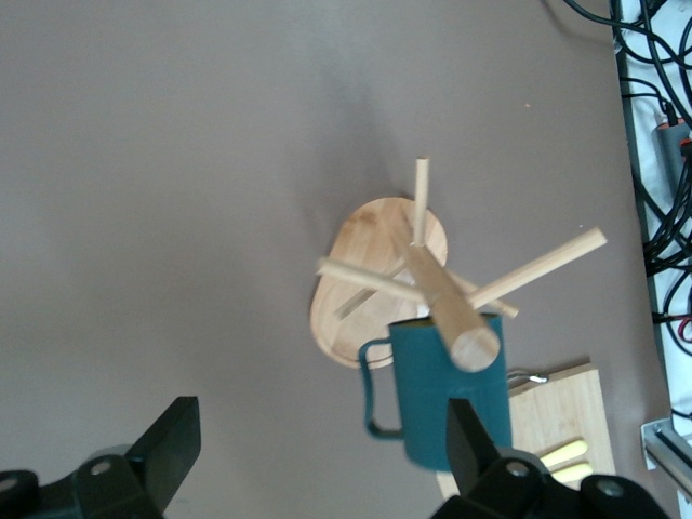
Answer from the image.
From the camera, how far is the mug?
[A] 169 millimeters
[B] 264 millimeters
-> B
Hey, is the hand aimed at the mug to within about 40 millimeters?
[A] Yes
[B] No
-> B
